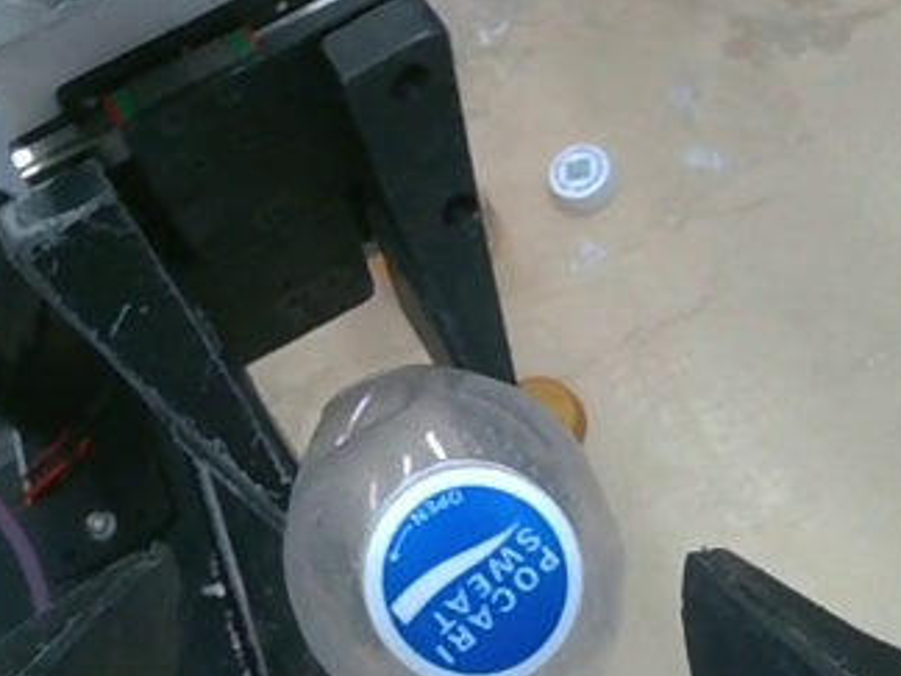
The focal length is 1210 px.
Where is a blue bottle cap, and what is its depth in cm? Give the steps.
Pixel: (474, 557)
Edges: (362, 575), (582, 575)
Size in the image = 582 - 362 = 220 px
Physical size ~ 2.9 cm
Depth = focal length * physical size / size in the image = 1210 * 2.9 / 220 = 15.9 cm
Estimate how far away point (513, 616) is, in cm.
16.0
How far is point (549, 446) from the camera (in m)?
0.21
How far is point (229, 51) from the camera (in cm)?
22.1
